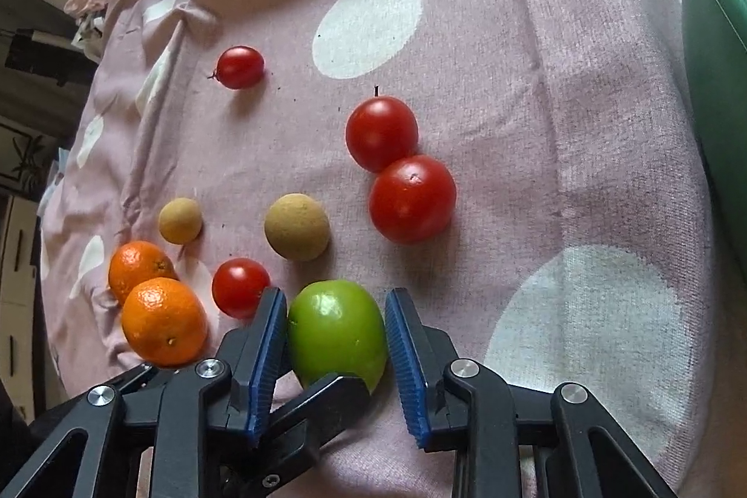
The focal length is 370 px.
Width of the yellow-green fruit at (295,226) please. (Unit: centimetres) 2.7 cm
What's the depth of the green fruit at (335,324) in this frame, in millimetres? 108 mm
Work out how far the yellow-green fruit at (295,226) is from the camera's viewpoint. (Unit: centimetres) 14.4 cm
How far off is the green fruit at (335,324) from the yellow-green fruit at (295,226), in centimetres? 4.8 cm
